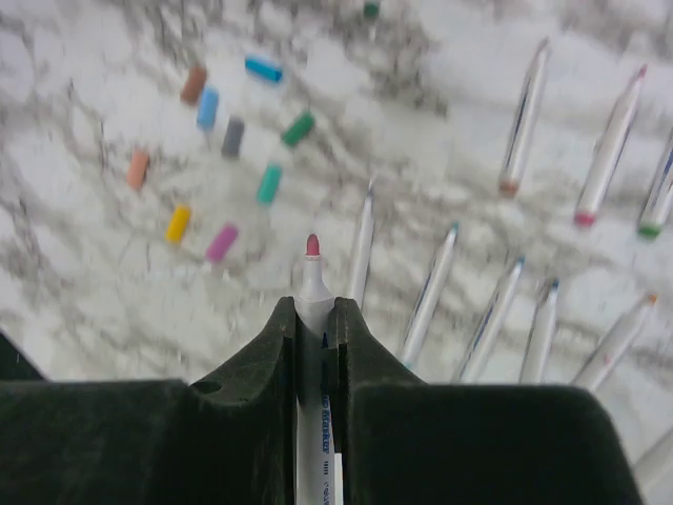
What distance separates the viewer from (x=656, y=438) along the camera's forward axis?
0.27m

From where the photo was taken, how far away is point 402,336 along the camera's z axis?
30.1cm

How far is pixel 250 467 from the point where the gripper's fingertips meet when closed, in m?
0.09

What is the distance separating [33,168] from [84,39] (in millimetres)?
129

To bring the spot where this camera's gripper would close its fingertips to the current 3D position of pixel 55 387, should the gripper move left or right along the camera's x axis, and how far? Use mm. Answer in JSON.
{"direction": "left", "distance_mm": 17}

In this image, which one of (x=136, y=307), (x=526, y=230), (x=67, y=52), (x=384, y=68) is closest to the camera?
(x=526, y=230)

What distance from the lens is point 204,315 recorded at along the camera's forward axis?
0.34 metres

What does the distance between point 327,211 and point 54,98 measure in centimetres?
28.6

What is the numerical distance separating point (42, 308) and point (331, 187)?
11.14 inches

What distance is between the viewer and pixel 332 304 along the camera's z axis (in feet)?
0.45

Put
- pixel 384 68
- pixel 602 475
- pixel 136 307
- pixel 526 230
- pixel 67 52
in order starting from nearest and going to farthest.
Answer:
pixel 602 475 < pixel 526 230 < pixel 384 68 < pixel 136 307 < pixel 67 52

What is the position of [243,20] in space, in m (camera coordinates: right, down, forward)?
(-0.080, -0.197, 0.346)

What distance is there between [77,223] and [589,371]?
42.3cm

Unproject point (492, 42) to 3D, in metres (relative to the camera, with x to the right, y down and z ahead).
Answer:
(0.114, -0.156, 0.303)

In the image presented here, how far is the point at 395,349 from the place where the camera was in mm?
303

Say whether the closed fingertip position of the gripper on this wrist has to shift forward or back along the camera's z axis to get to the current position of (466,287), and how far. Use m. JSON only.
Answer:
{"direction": "forward", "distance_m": 0.146}

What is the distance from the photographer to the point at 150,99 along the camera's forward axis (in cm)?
35.9

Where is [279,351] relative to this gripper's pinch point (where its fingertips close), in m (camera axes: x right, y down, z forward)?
(-0.007, 0.004, -0.056)

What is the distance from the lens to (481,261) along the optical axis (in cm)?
29.5

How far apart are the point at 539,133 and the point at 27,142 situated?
17.47 inches

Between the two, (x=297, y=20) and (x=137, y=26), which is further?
(x=137, y=26)

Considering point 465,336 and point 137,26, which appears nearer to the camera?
point 465,336

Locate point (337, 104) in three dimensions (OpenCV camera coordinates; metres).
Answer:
(-0.001, -0.117, 0.324)

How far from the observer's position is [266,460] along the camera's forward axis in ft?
0.22

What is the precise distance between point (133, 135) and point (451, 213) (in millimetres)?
279

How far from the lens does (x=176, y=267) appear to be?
0.34 m

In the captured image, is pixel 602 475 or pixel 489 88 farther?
pixel 489 88
